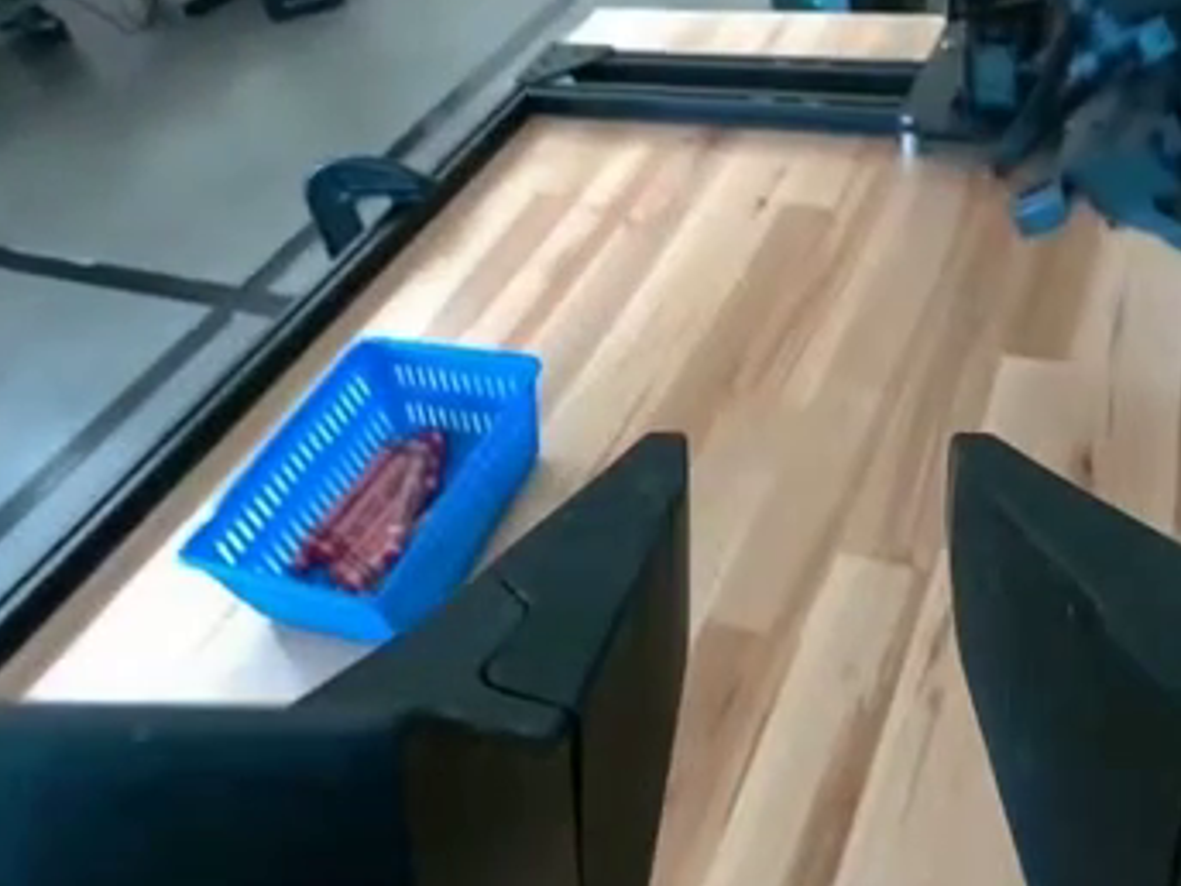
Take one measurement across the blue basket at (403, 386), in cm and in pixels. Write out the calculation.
Actual span ≈ 15.7 cm
Edges: (278, 620), (490, 351)
Span in the image = √((490 − 278)² + (620 − 351)²) = 342 px
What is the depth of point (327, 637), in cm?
50.8
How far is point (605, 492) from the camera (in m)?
0.09
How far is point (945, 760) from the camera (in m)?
0.41
